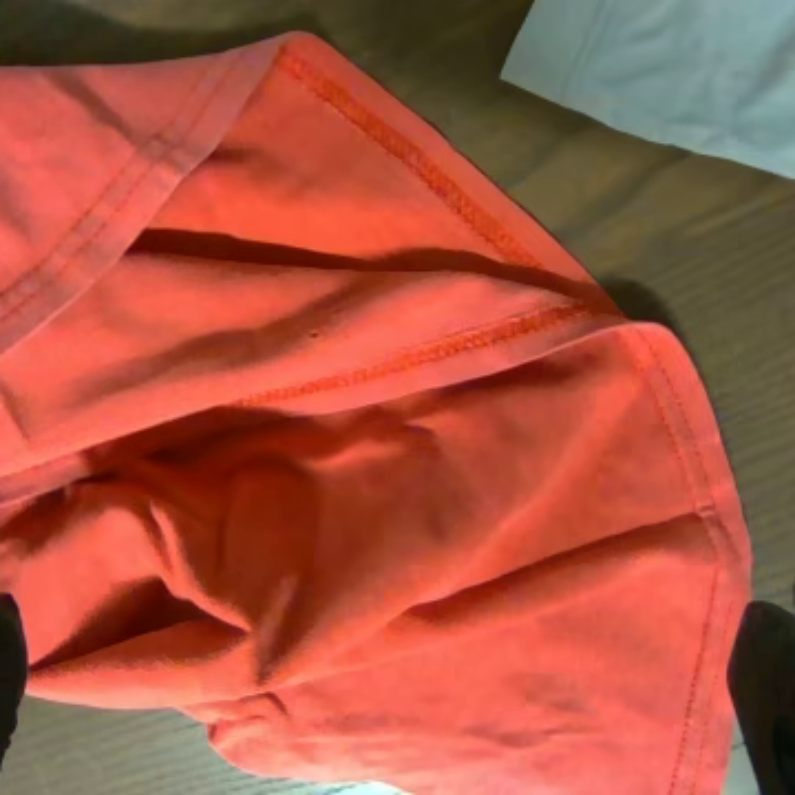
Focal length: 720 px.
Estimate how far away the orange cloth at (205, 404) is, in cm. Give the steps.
Actual span ~ 18.2 cm
Endpoints: (183, 707), (232, 51)
Apparent span = sqrt((232 - 183)**2 + (707 - 51)**2) = 658 px
Depth = focal length * actual span / apparent span = 720 * 18.2 / 658 = 19.9 cm
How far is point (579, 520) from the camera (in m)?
0.220
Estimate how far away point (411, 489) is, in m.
0.212
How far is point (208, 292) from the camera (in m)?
0.209
